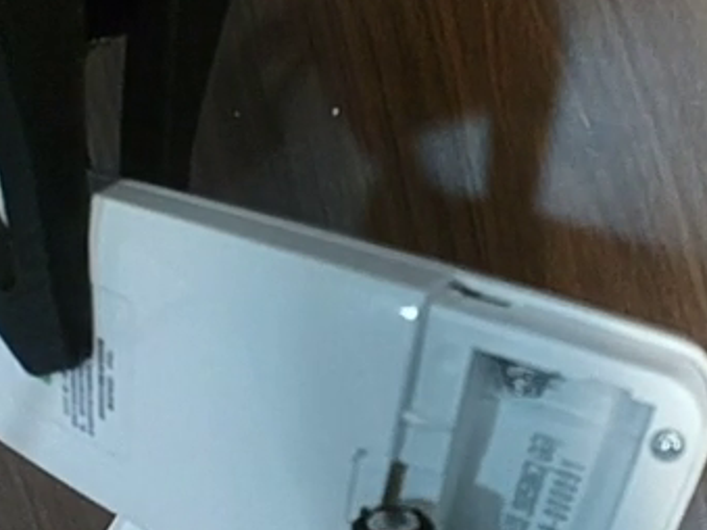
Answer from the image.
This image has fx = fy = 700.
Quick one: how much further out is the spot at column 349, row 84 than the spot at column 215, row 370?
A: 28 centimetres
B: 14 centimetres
B
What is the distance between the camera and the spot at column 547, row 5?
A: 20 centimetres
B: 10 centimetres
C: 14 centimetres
A
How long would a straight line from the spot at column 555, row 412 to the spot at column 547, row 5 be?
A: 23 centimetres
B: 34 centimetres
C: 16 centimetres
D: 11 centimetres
C
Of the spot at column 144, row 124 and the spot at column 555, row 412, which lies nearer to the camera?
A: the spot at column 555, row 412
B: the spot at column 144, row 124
A
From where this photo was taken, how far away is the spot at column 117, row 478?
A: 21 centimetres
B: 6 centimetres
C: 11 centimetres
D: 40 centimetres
C
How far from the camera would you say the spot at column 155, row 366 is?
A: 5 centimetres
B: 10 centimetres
B
